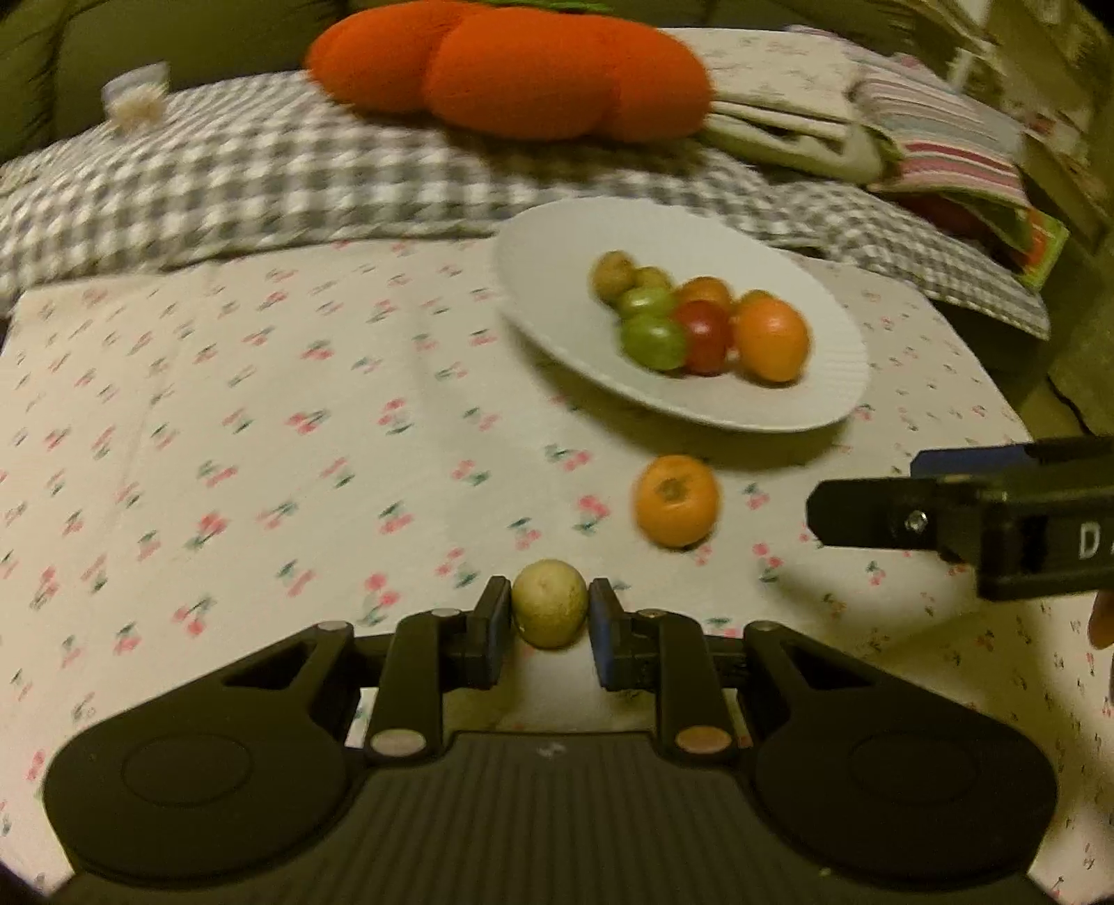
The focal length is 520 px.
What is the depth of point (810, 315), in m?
0.284
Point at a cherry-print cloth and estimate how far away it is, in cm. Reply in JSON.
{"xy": [237, 454], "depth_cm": 19.6}
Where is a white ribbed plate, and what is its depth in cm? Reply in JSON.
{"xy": [547, 249], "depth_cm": 27.9}
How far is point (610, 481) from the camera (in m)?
0.217
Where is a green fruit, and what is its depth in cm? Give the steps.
Position in the image: (652, 340)
Edges: (620, 342), (686, 342)
Apparent size = 686 - 620 = 66 px
True size ~ 3.1 cm
Distance from the camera = focal length * true size / apparent size = 520 * 3.1 / 66 = 24.4 cm
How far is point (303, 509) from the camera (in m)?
0.185
